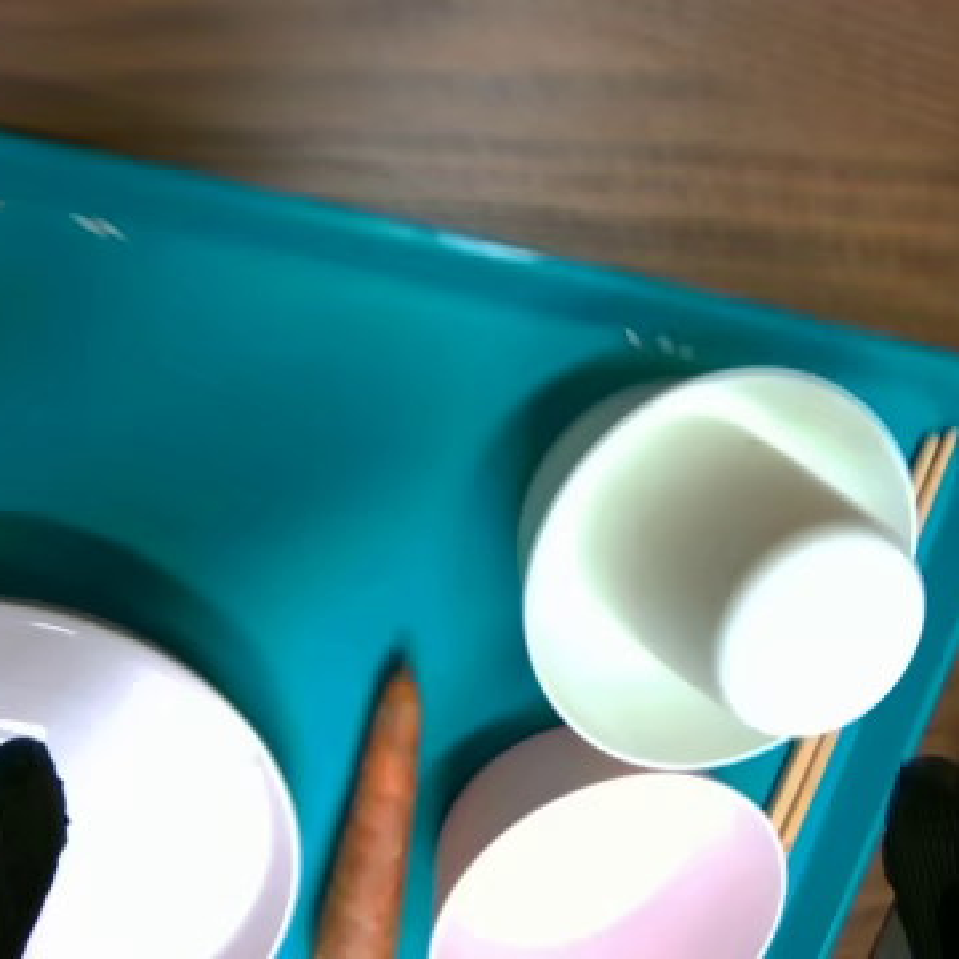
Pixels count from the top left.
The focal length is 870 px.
What's the horizontal offset of the teal tray at column 158, row 398 from the tool tip in this view in cm?
Left: 8.6 centimetres.
